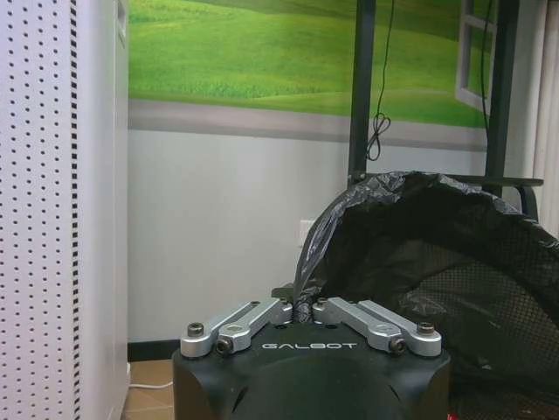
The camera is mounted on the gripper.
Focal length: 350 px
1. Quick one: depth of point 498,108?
Around 111.9 cm.
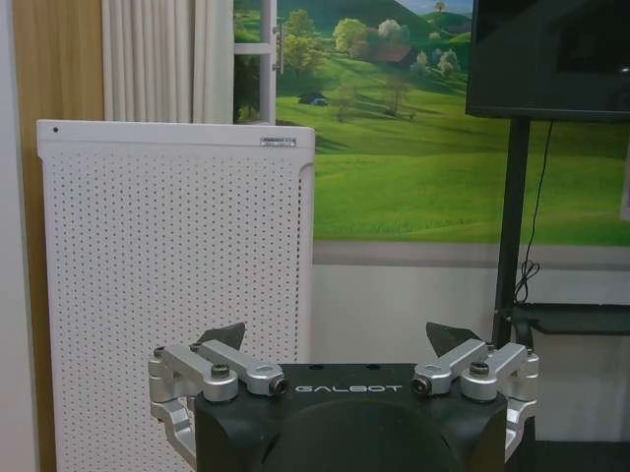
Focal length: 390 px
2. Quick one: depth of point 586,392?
Around 136.4 cm.
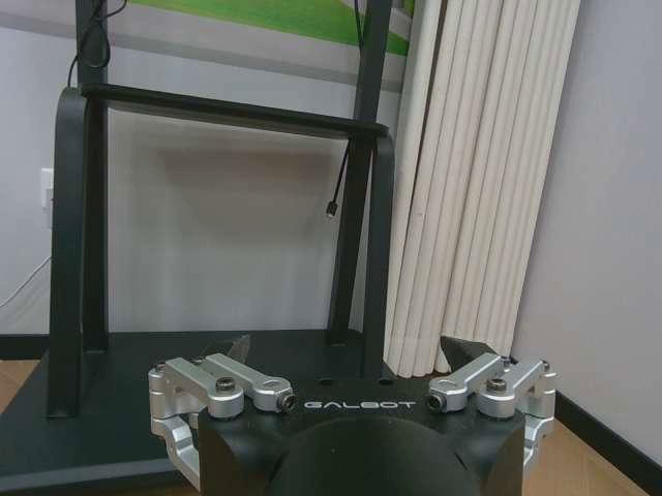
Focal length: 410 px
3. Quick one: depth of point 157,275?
Around 94.4 cm.
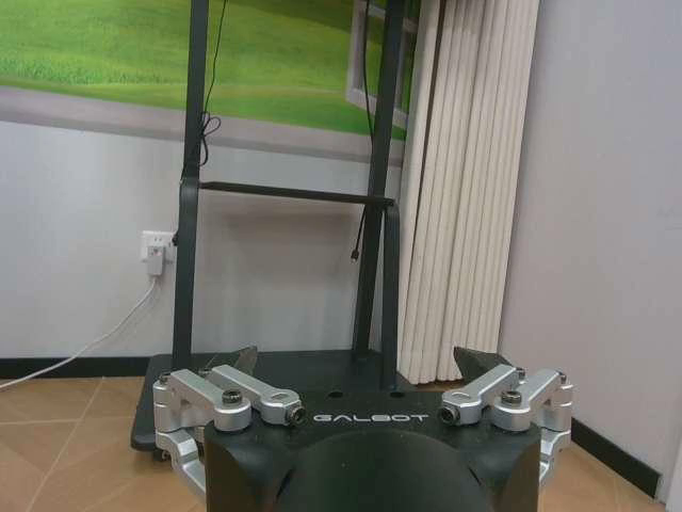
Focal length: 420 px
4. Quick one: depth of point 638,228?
Around 97.2 cm.
